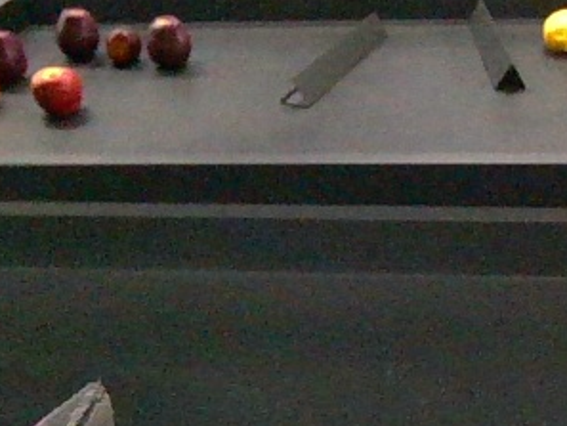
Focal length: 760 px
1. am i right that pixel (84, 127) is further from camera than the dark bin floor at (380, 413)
Yes
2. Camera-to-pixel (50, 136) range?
About 1.17 m
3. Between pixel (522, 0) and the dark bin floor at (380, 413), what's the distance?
About 1.12 m
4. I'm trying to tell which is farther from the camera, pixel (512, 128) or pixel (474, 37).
Pixel (474, 37)
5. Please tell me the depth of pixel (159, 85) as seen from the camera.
About 1.34 m
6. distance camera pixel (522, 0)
About 1.49 m
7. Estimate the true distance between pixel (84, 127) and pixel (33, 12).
About 0.56 m
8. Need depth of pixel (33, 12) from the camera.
About 1.63 m
